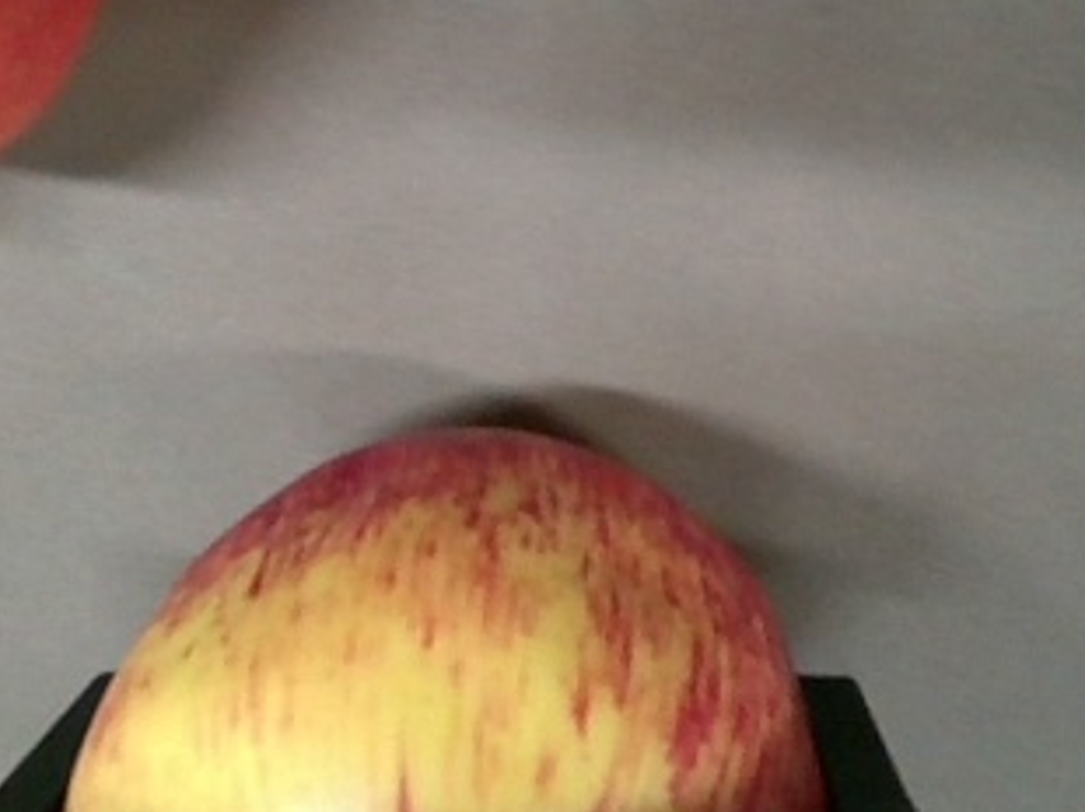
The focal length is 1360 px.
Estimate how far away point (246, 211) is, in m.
0.16
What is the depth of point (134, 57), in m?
0.16
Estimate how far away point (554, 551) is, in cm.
11.6
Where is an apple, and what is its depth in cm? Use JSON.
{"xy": [449, 796], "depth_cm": 10.1}
